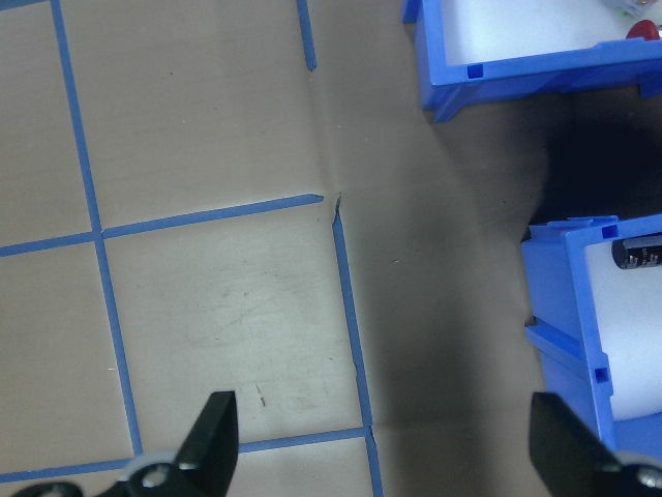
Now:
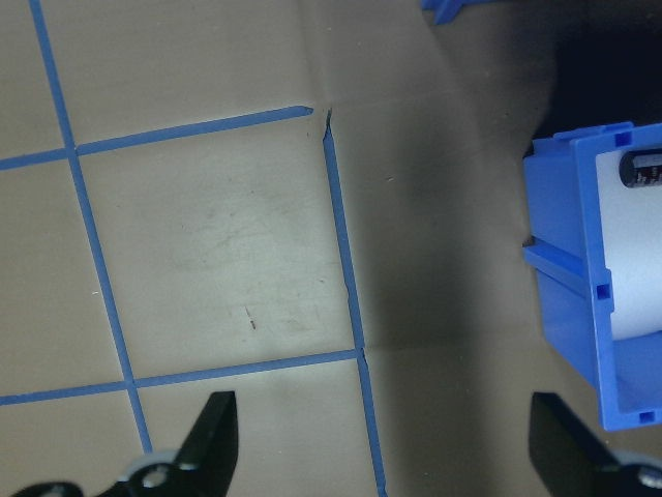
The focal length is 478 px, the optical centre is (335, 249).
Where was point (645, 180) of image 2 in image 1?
[637, 261]
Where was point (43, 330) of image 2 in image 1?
[59, 406]
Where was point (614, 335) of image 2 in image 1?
[616, 417]
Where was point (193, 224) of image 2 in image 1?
[209, 302]
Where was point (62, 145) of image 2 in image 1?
[90, 229]
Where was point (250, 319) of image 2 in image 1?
[260, 396]
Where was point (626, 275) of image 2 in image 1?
[626, 356]
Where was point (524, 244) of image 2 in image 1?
[526, 324]
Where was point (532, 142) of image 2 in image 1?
[528, 227]
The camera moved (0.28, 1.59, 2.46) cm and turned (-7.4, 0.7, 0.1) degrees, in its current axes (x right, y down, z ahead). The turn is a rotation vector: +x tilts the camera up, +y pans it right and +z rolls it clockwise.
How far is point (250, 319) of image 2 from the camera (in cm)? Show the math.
Match in image 1: (260, 396)
Lens distortion: small
Corrected for the turn = (260, 396) rotated by (7.4, -0.7, -0.1) degrees = (257, 331)
Disparity in y = 331 − 319 = 12 px
Pixels from centre = 331 − 249 = 82 px
Depth = (focal length × move down − pixels from centre × move ahead) / disparity = (478 × 1.59 − 82 × 2.46) / 12 = (760.02 − 201.72) / 12 = 558.3 / 12 = 46.5 cm
